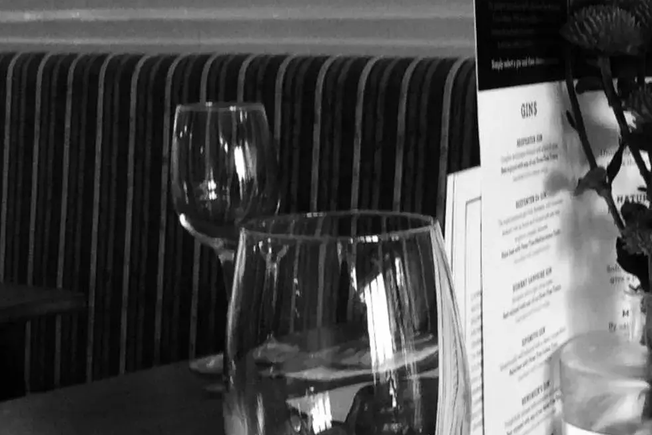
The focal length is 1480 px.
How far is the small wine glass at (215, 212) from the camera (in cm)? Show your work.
Edges: (220, 102), (220, 382)
Physical size: about 26.2 cm
Size in pixels = 382 - 102 = 280 px
Distance from the camera = focal length * physical size / size in pixels = 1480 * 26.2 / 280 = 138.5 cm
